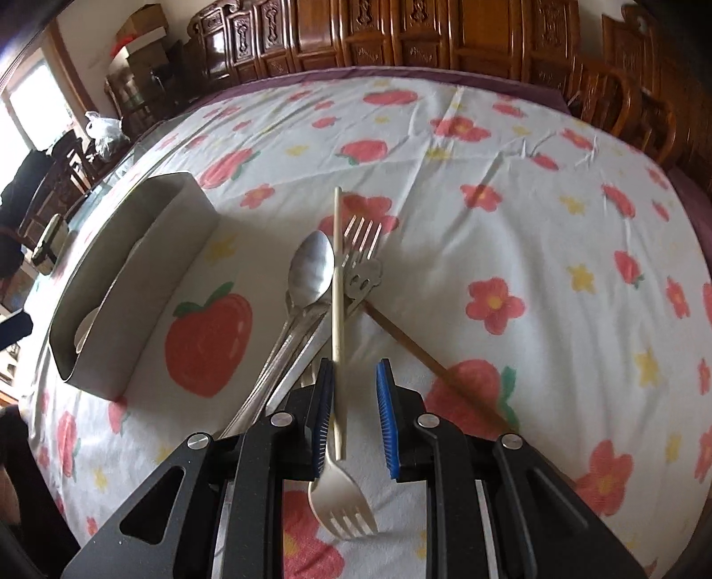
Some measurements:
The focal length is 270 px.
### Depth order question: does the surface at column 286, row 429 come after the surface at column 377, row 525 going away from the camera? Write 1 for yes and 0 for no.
0

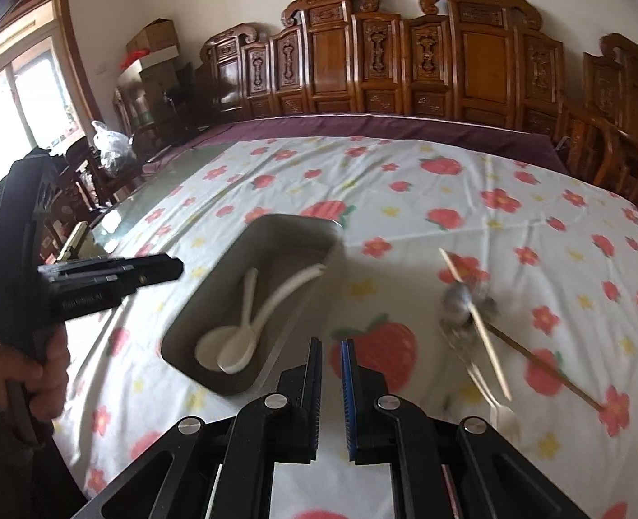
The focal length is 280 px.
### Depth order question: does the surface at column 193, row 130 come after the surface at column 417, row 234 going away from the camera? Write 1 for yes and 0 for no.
1

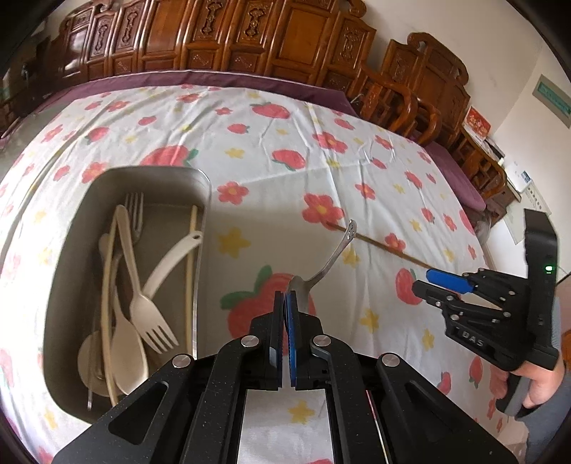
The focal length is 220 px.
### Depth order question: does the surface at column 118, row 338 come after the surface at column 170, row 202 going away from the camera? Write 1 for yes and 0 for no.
0

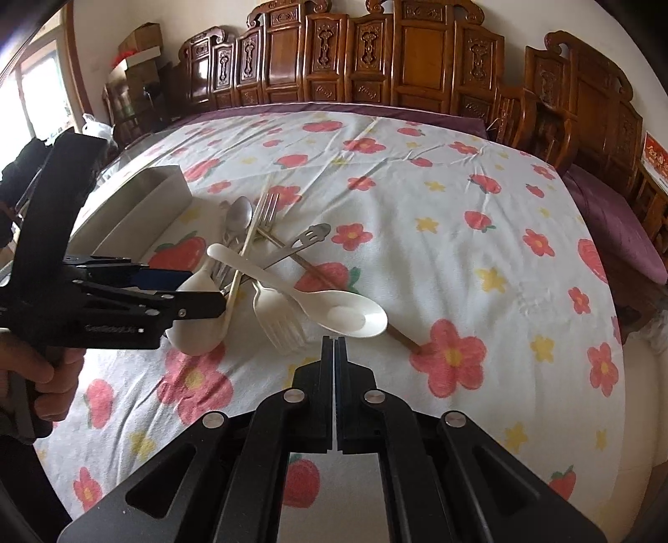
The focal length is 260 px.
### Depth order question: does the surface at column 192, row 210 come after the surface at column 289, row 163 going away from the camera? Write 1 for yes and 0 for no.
0

